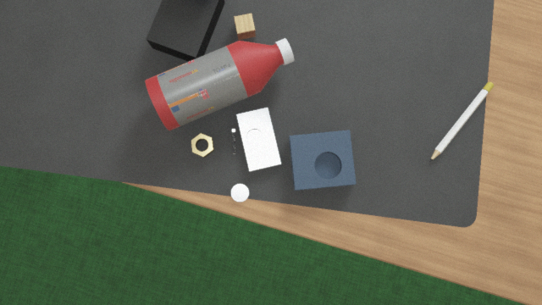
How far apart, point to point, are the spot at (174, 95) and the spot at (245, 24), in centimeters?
14cm
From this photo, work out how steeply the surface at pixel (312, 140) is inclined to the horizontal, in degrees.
0 deg
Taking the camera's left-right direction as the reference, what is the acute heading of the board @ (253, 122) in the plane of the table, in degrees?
77 deg
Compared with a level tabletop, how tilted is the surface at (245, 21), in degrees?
0 deg
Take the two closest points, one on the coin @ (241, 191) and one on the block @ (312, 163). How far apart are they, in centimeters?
6cm
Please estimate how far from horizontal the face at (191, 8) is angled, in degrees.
0 deg
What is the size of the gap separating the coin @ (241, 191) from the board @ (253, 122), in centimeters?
2cm
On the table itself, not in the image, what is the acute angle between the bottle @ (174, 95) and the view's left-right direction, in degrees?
24 deg
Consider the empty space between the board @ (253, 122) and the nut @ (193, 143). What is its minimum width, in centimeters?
4cm
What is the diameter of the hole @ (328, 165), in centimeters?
3cm
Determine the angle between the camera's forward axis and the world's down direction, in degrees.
6 deg
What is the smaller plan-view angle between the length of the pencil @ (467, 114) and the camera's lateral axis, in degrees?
50 deg
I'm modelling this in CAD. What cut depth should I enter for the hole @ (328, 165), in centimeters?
1cm
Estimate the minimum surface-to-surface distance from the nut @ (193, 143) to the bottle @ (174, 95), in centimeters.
2cm
